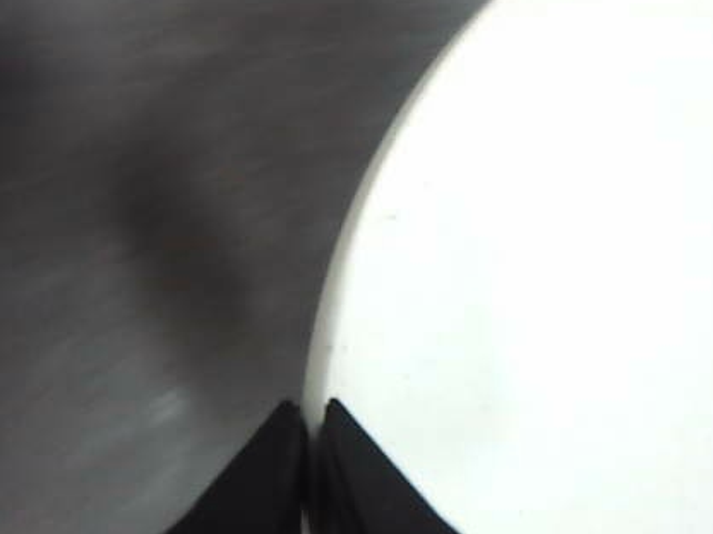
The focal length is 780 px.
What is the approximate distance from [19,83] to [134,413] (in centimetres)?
12.6

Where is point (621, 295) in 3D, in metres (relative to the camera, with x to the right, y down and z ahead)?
(0.057, 0.006, 0.173)

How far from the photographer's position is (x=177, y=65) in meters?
0.303

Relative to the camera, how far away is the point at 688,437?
0.619 feet

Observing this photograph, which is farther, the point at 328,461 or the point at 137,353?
the point at 137,353

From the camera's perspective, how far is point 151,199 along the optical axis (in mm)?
288

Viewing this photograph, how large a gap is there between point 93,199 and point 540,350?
0.182 meters

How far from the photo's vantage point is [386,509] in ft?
0.290

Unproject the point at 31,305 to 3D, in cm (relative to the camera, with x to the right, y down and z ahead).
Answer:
(-11.1, 1.3, 26.2)

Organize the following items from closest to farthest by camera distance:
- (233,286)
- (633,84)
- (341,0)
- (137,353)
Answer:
(633,84), (137,353), (233,286), (341,0)

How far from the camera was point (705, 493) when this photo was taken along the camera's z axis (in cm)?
19.4

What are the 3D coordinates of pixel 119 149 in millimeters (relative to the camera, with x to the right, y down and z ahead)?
(-89, -44, 286)

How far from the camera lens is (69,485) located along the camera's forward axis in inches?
10.08

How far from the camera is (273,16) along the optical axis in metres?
0.326

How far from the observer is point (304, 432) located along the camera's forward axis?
11.3 centimetres

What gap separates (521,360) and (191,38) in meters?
0.211

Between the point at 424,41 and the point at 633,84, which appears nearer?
the point at 633,84

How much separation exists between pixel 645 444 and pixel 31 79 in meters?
0.233

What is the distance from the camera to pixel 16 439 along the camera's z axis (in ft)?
0.826

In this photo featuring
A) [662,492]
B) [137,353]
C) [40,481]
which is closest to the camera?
[662,492]

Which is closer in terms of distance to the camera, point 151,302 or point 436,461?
point 436,461

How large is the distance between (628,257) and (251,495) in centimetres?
11.1

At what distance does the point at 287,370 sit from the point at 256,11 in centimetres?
15.1
